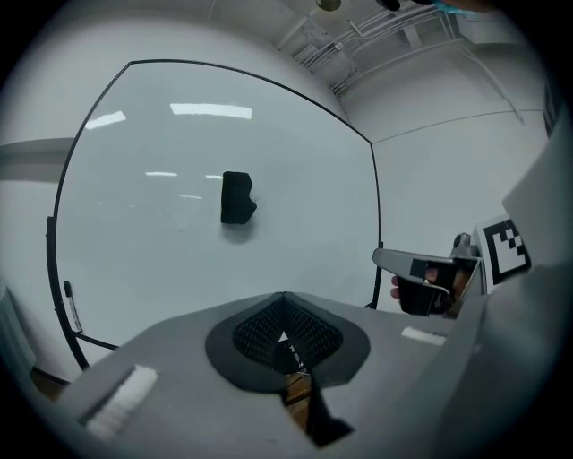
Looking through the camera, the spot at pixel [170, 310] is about 21.2 cm away.
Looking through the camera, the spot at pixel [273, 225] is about 33.6 cm away.
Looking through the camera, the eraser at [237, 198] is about 26.0 cm away.
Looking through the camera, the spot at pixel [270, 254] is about 33.0 cm away.
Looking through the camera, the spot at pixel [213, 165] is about 27.0 cm away.
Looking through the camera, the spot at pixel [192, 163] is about 24.8 cm away.
